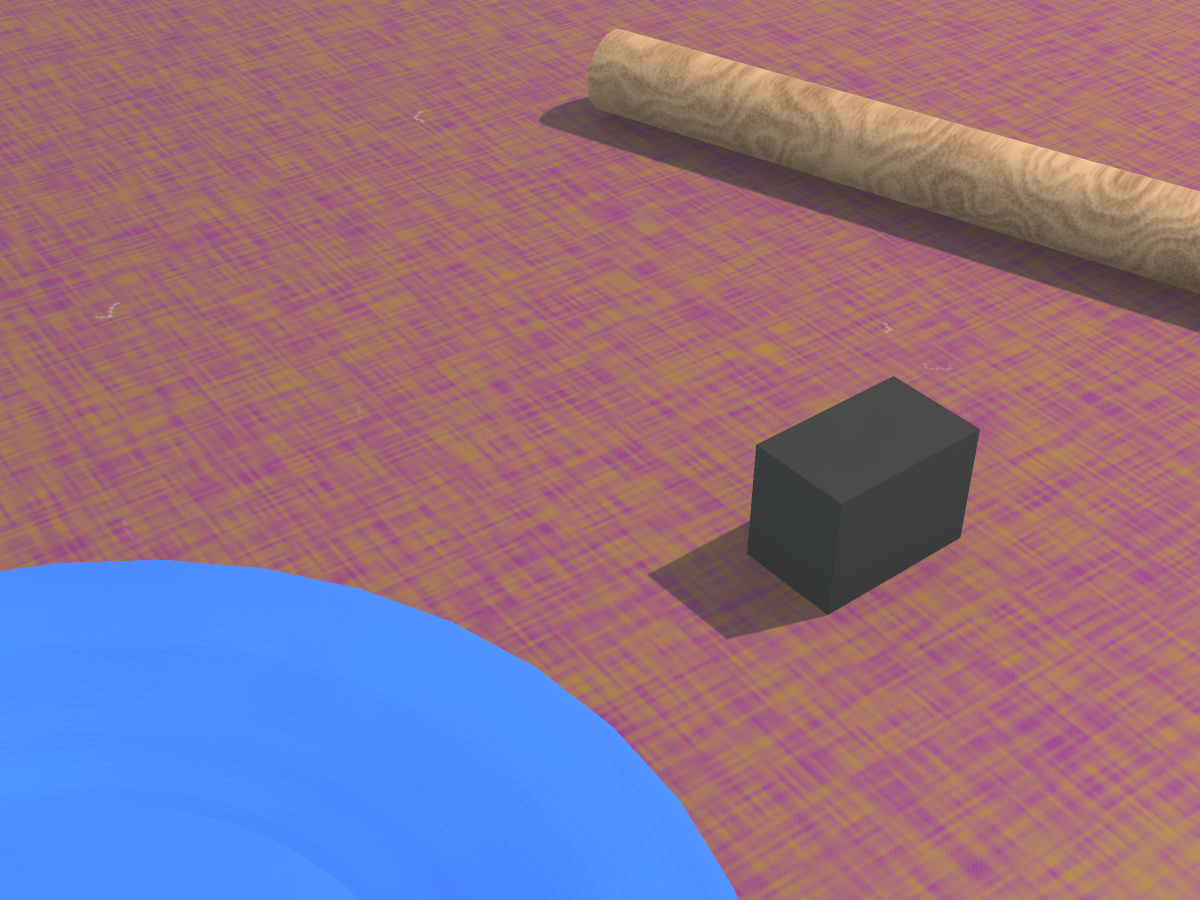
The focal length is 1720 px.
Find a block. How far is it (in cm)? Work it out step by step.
Location: (860, 492)
Opposite edges: (749, 554), (972, 424)
Apparent span = sqrt((972 - 749)^2 + (554 - 424)^2) = 258 px
Physical span: about 5.3 cm
Depth = focal length * physical span / apparent span = 1720 * 5.3 / 258 = 35.3 cm
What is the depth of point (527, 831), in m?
0.28
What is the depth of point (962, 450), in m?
0.35
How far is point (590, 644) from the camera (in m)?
0.34
